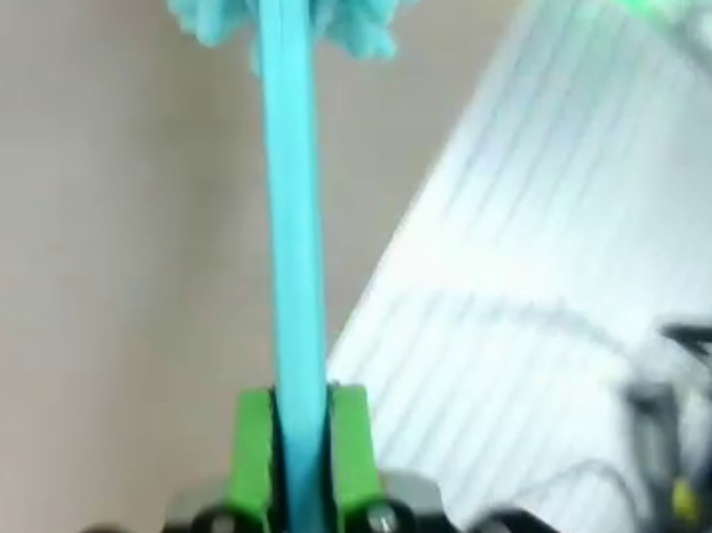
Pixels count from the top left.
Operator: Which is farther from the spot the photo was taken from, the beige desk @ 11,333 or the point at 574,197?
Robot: the point at 574,197
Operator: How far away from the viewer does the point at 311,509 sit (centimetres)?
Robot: approximately 13.5 centimeters
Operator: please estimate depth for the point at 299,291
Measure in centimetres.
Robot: approximately 13.1 centimeters
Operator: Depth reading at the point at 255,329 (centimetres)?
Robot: approximately 45.1 centimeters
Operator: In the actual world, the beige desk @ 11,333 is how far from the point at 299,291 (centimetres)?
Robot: approximately 33.5 centimeters
